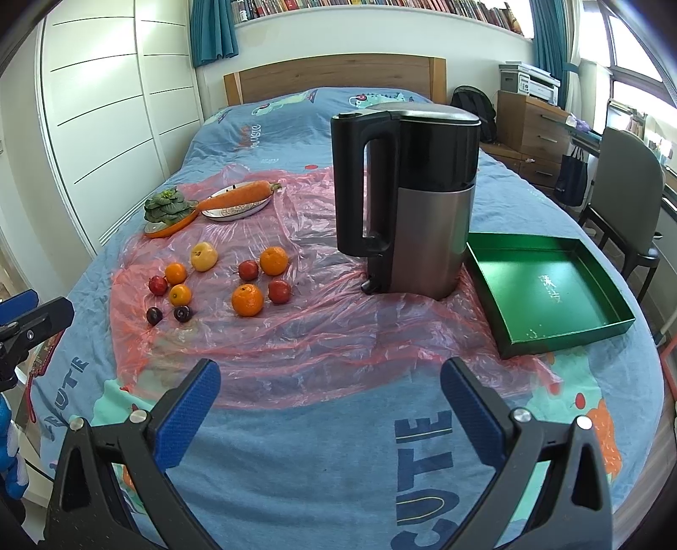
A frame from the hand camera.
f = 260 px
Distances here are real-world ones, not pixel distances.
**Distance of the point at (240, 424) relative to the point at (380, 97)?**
1.511 m

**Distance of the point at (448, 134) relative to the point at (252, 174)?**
0.632 m

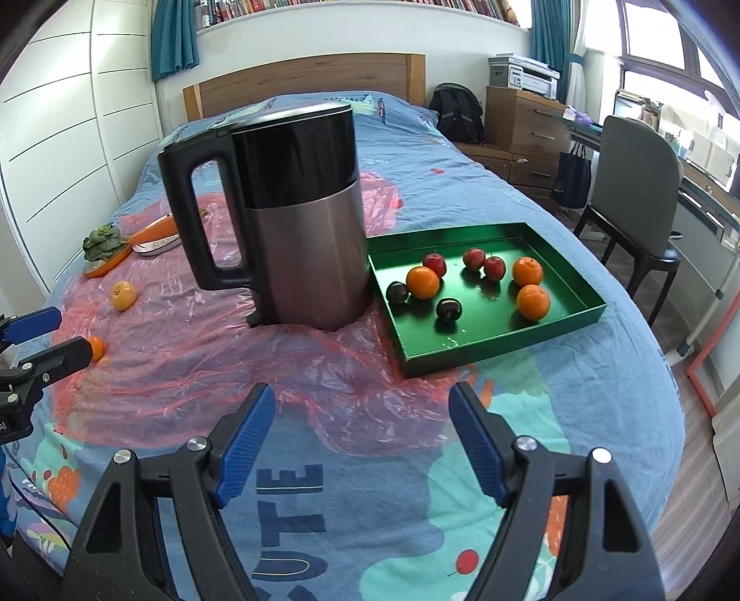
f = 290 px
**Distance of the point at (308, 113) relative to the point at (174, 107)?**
2.098 m

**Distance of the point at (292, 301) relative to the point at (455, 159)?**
0.861 m

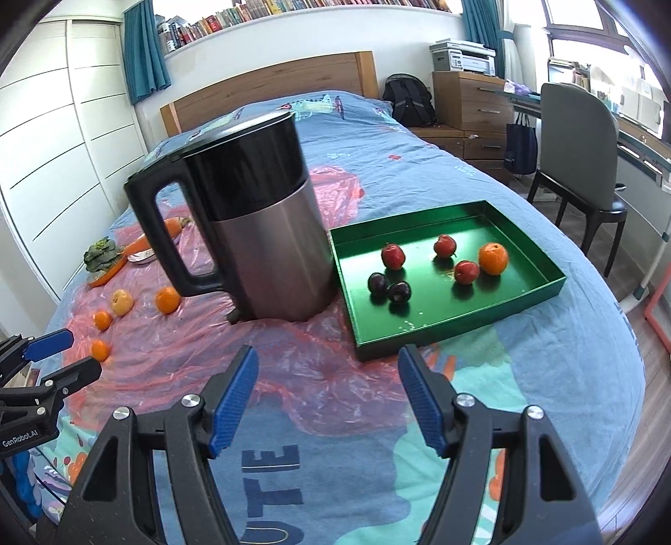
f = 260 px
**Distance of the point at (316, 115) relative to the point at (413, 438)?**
1.374 m

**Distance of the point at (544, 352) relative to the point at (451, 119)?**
1.764 m

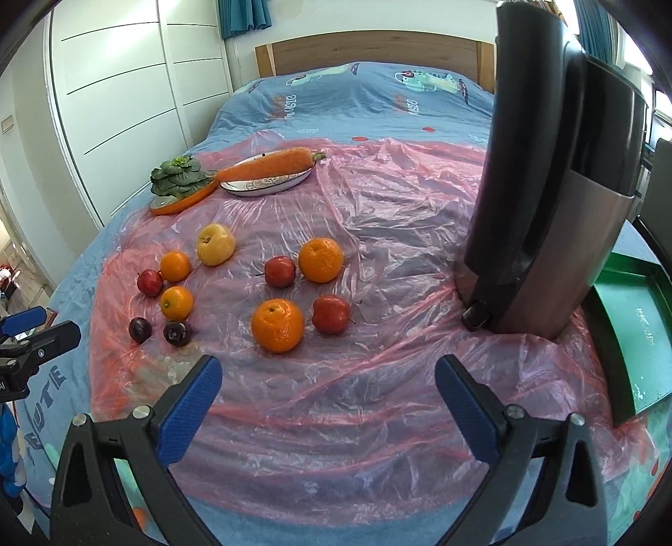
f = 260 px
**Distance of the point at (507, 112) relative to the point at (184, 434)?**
0.173 m

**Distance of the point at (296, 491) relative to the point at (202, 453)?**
0.075 m

